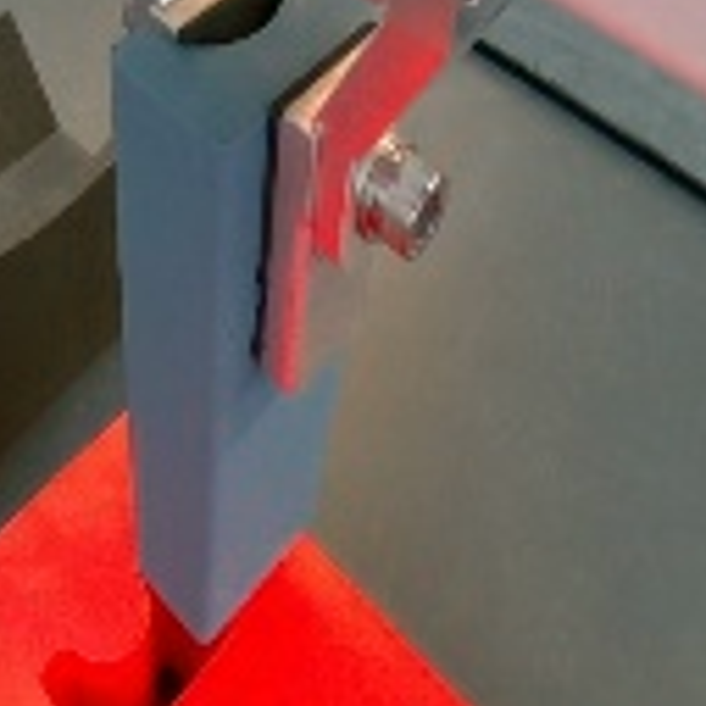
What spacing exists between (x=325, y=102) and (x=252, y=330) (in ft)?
0.11

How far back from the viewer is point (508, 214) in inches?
14.75

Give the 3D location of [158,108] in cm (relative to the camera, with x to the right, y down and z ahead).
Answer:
(-2.7, -2.6, 12.3)

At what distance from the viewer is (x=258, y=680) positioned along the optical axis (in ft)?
0.65

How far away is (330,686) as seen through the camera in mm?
199

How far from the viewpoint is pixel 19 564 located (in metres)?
0.20

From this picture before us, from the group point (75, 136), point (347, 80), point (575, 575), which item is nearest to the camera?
point (347, 80)

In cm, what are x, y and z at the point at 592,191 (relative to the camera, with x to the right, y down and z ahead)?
(9.7, -4.9, 38.9)

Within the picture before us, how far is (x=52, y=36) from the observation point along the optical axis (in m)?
0.40

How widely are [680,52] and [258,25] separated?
0.259 feet

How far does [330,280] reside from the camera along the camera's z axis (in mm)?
140

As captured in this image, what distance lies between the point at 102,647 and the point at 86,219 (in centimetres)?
11.4

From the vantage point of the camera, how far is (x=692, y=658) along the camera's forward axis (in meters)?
0.28

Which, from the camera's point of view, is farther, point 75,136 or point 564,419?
point 75,136

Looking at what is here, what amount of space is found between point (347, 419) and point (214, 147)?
19.2 centimetres

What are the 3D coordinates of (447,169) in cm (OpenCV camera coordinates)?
(3.8, -5.7, 38.4)

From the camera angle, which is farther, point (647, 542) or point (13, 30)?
point (13, 30)

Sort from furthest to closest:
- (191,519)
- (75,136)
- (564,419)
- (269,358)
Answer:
1. (75,136)
2. (564,419)
3. (191,519)
4. (269,358)

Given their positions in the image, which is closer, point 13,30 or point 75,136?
point 13,30

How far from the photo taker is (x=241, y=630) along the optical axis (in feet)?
0.67

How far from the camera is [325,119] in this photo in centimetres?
12.2

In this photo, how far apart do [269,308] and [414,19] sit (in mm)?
44

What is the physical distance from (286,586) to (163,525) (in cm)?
4.6
